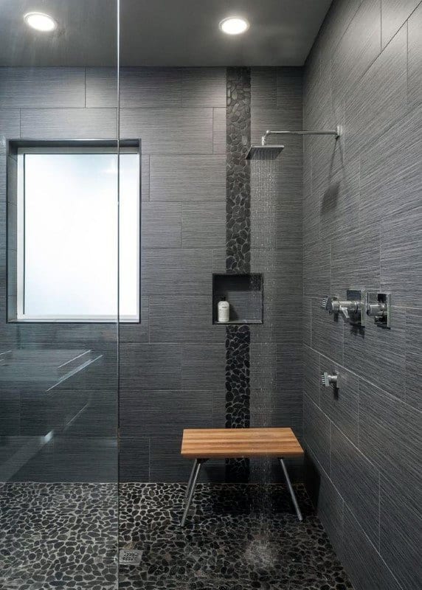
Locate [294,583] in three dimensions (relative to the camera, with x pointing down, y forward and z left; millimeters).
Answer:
(1271, 1820, -368)

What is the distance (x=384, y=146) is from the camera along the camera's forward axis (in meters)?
1.50

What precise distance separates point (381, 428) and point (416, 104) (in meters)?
1.10

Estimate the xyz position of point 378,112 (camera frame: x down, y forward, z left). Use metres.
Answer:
(-0.68, 1.54, -0.62)

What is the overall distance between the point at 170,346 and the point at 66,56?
6.63 feet

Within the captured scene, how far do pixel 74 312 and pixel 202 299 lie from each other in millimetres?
1806

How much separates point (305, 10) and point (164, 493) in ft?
9.39

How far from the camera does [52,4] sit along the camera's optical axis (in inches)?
34.8

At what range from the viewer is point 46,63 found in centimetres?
86

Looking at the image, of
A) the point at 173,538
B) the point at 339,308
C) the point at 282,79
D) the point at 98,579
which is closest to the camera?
the point at 98,579

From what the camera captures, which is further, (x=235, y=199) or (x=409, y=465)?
(x=235, y=199)

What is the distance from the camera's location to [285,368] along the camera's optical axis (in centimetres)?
272

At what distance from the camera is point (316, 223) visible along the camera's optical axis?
2408 mm

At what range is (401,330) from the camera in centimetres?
137

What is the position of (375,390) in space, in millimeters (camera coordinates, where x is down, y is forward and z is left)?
(364, 1577, -629)

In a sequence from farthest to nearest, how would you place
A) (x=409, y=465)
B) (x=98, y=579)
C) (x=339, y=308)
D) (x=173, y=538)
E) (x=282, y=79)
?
(x=282, y=79)
(x=173, y=538)
(x=339, y=308)
(x=409, y=465)
(x=98, y=579)

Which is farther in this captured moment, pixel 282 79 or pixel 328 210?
pixel 282 79

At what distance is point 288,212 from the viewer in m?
2.70

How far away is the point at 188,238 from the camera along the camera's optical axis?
270 cm

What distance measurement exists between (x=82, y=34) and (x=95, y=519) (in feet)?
3.62

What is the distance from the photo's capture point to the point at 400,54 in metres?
1.35

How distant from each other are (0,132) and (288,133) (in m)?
1.55
